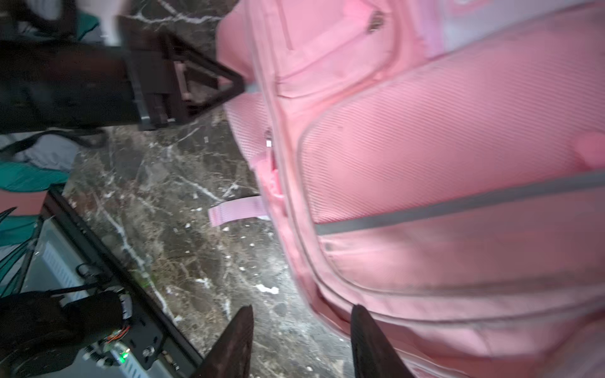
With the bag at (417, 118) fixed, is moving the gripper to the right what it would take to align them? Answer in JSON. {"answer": true}
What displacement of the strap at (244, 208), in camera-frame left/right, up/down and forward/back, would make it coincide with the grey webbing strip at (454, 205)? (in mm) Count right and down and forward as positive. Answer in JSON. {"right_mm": 181, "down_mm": -9, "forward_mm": -141}
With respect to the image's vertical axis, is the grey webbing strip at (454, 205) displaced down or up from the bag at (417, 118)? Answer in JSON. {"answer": "down"}
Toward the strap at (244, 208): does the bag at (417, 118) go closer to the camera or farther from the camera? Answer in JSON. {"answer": "farther"}
